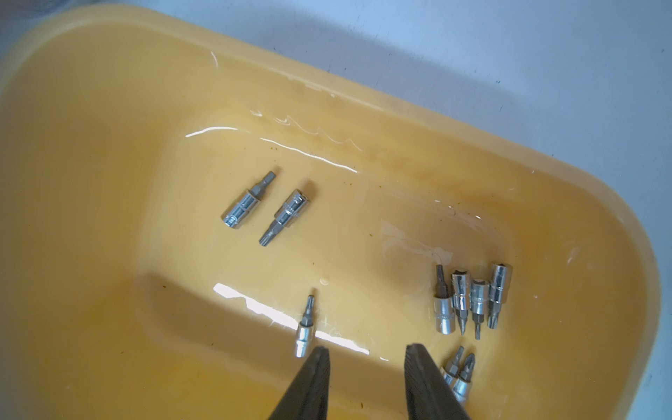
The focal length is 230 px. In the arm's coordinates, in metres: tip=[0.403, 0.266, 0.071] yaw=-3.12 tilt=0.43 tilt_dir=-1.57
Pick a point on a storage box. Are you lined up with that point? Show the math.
Storage box: at (108, 108)
Going straight down, the gripper lands at: (352, 300)
Gap right in the picture ≈ -0.114 m
Gap up in the picture ≈ 0.095 m
Picture right, in the arm's axes = (cos(yaw), sin(yaw)) = (cos(-3.12), sin(-3.12)) = (-1.000, -0.022)
Picture up, in the arm's axes = (-sin(yaw), cos(yaw)) = (0.022, -1.000)
Move = gap right * picture right + gap up * picture up = -0.114 * (-1.000, -0.022) + 0.095 * (0.022, -1.000) = (0.116, -0.092) m
Target = tip + move = (0.403, 0.266) + (0.116, -0.092) = (0.519, 0.174) m
Distance to move = sqrt(0.116^2 + (-0.092)^2) = 0.148 m
Lined up (within 0.02 m)? 0.148 >= 0.02, so no
